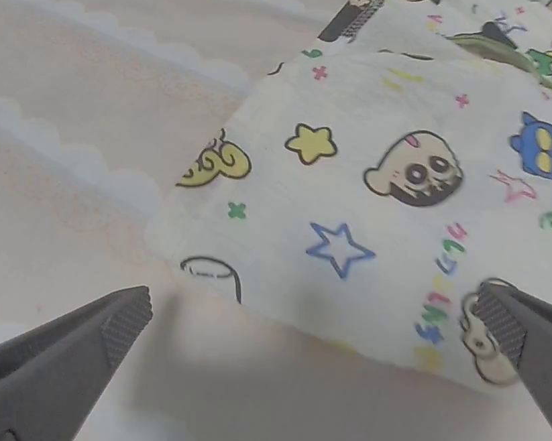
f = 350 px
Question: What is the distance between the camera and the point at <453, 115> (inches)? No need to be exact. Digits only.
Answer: 7

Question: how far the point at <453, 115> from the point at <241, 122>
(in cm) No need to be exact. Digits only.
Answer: 11

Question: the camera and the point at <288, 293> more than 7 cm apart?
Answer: Yes.

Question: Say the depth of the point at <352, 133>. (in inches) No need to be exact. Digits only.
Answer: 6

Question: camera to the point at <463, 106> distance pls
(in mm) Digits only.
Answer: 172

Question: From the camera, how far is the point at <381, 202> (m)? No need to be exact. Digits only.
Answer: 0.15

